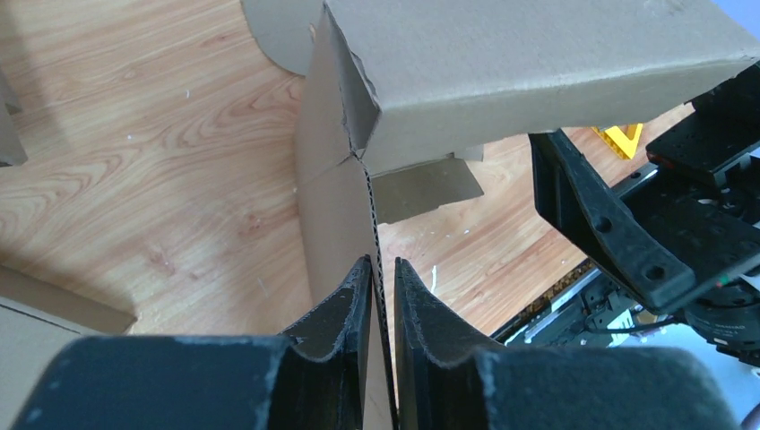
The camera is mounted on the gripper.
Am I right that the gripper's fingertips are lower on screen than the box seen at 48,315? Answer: No
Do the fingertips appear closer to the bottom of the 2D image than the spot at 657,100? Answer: Yes
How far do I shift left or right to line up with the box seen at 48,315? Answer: Left 248 millimetres
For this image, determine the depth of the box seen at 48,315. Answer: Roughly 283 millimetres
